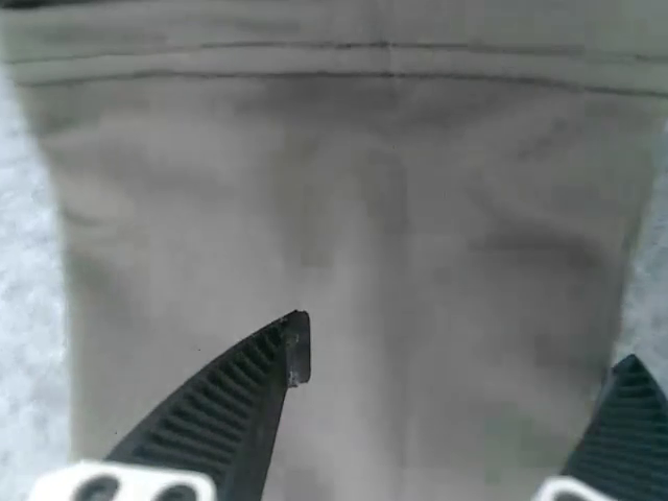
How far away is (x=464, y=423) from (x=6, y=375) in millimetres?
165

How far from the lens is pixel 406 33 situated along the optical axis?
0.130m

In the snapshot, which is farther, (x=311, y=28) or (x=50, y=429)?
(x=50, y=429)

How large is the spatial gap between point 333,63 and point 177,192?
0.198 ft

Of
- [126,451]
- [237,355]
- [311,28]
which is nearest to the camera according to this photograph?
[126,451]

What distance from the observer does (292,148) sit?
0.139 m

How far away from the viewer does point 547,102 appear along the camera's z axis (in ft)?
0.424

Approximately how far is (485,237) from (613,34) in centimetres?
6.2

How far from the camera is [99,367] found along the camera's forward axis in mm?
157

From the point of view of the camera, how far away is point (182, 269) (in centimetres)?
14.9

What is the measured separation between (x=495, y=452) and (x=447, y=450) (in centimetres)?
1.4

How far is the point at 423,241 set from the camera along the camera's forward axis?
0.453 feet

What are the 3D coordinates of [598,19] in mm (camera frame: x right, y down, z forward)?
(66, -60, 123)

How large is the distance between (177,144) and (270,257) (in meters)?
0.044

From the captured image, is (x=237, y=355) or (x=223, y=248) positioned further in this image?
(x=223, y=248)

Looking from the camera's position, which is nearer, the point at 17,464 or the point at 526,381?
the point at 526,381

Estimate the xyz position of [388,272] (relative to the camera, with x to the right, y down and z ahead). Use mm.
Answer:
(13, 7, 140)

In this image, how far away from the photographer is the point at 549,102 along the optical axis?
129 millimetres

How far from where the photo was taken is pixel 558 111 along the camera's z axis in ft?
0.423

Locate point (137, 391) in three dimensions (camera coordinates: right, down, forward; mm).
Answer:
(-69, 47, 157)

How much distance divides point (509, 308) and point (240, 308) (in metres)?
0.081

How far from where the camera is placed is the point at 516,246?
0.133 m

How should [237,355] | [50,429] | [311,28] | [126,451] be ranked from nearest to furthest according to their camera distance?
[126,451] → [237,355] → [311,28] → [50,429]
